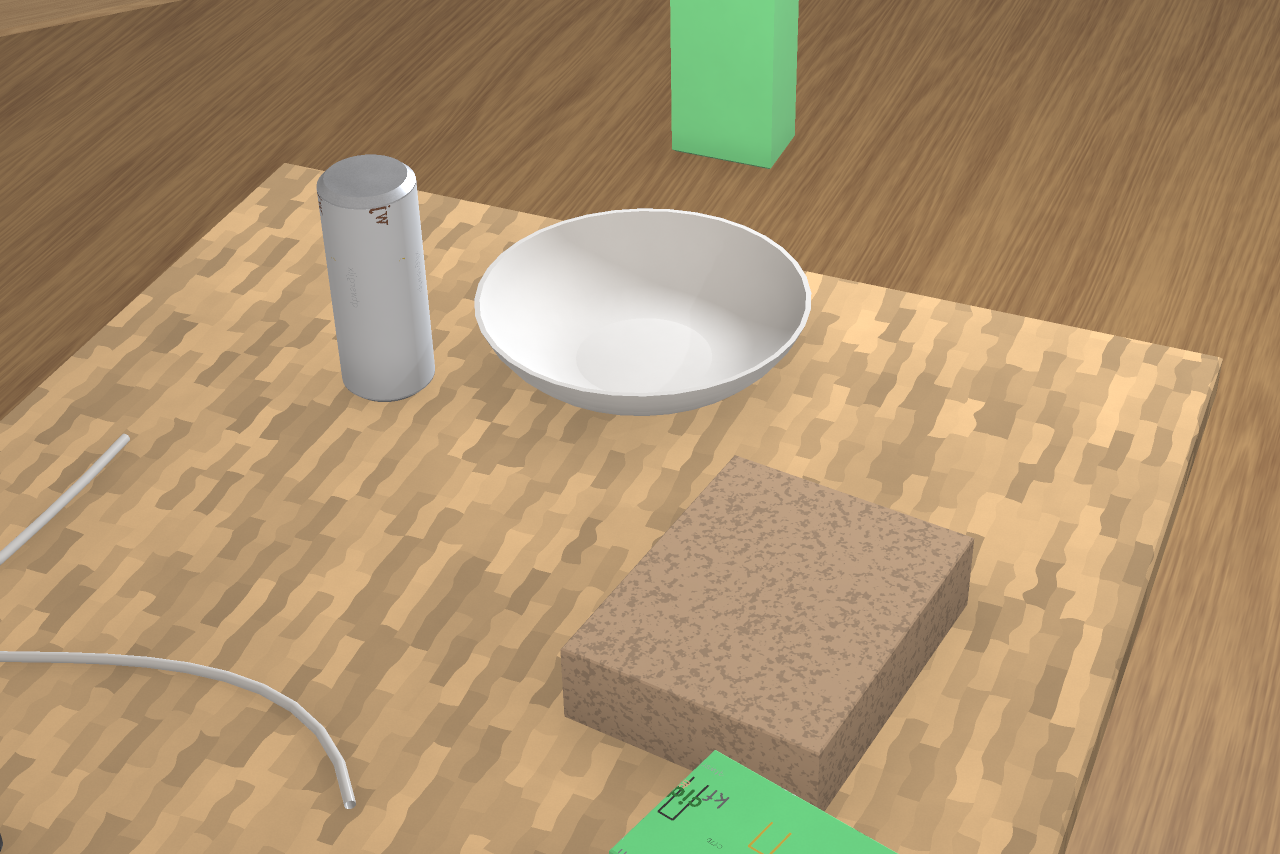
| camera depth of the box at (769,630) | 36.3 in |
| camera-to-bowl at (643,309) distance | 47.4 in |
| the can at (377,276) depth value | 42.8 in |
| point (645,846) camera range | 31.0 in |
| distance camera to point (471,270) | 49.2 in |
